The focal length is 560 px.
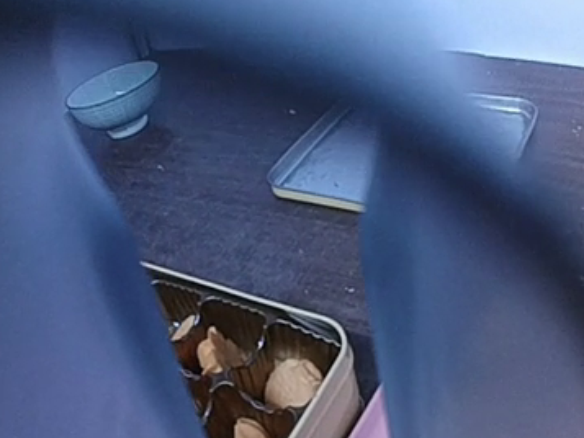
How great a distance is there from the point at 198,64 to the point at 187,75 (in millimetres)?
36

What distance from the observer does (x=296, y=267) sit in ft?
1.216

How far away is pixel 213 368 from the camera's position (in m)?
0.261

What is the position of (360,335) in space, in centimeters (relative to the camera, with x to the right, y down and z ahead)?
(3.9, 6.7, 31.2)

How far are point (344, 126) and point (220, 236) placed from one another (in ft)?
0.553

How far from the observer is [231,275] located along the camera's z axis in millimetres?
379

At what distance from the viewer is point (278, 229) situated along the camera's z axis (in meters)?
0.408

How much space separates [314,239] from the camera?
0.390m

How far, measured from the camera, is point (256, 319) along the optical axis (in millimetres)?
272

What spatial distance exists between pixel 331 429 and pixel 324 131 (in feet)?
1.057

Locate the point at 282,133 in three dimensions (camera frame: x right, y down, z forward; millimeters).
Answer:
(-10, -82, 525)

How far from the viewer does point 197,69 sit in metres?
0.732

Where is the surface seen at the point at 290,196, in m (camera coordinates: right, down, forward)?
(-0.001, -0.017, 0.433)

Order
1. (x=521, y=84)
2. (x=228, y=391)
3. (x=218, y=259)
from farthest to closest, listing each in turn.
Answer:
1. (x=521, y=84)
2. (x=218, y=259)
3. (x=228, y=391)

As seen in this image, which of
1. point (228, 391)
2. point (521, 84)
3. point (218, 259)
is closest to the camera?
point (228, 391)

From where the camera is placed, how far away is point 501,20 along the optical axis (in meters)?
0.577

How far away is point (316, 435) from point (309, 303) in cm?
12.3

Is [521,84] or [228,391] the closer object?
[228,391]

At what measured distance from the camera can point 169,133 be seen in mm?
585

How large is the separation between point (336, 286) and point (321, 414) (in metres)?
0.130

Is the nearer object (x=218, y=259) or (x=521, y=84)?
(x=218, y=259)

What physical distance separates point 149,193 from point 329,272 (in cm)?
21.1
